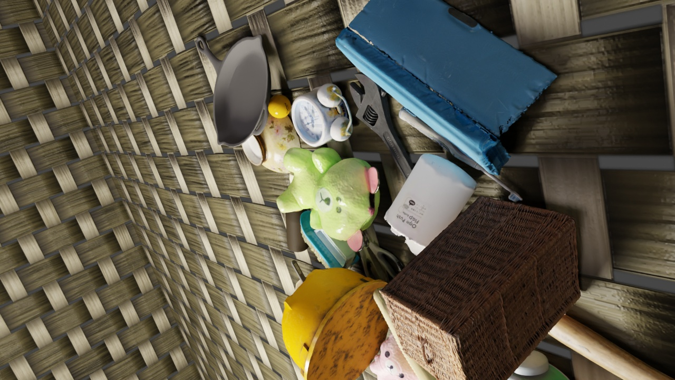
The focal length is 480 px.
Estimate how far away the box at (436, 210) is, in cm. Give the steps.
Edge pixels: (461, 168), (408, 248)
Actual size across the view ≈ 12.2 cm
Apparent size = sqrt((461 - 408)^2 + (248 - 168)^2) = 96 px
Depth = focal length * actual size / apparent size = 480 * 12.2 / 96 = 61.0 cm
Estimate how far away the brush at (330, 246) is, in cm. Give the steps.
Edge pixels: (301, 213), (350, 266)
Actual size across the view ≈ 13.1 cm
Apparent size = sqrt((350 - 301)^2 + (266 - 213)^2) = 72 px
Depth = focal length * actual size / apparent size = 480 * 13.1 / 72 = 87.3 cm
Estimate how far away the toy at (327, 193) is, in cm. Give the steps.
Edge pixels: (283, 162), (378, 205)
Actual size across the view ≈ 16.4 cm
Apparent size = sqrt((378 - 283)^2 + (205 - 162)^2) = 104 px
Depth = focal length * actual size / apparent size = 480 * 16.4 / 104 = 75.7 cm
